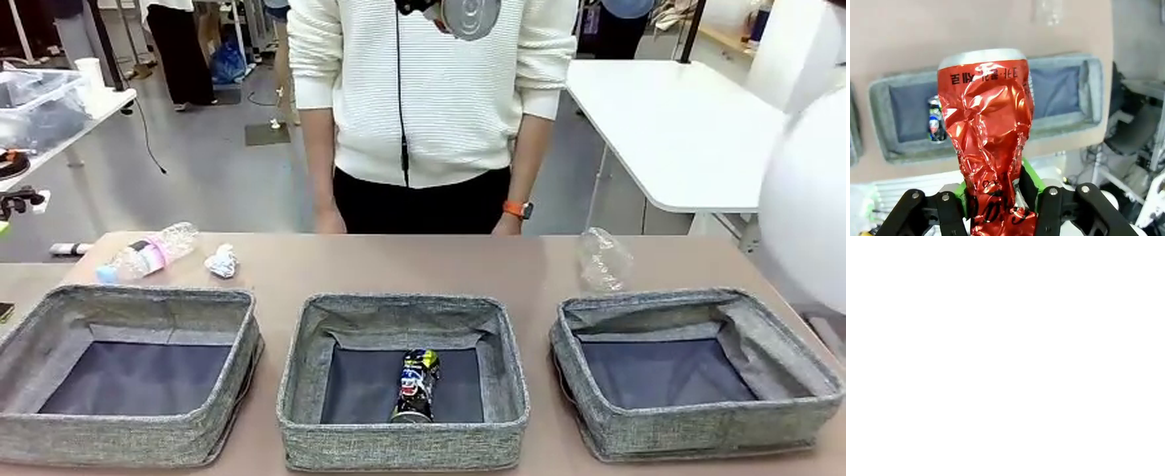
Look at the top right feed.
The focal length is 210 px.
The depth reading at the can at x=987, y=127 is 0.102 m.
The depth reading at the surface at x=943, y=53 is 0.510 m.
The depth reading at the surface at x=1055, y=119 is 0.669 m.
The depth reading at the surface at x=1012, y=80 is 0.104 m.
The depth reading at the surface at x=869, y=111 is 0.413 m.
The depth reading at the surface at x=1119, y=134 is 1.208 m.
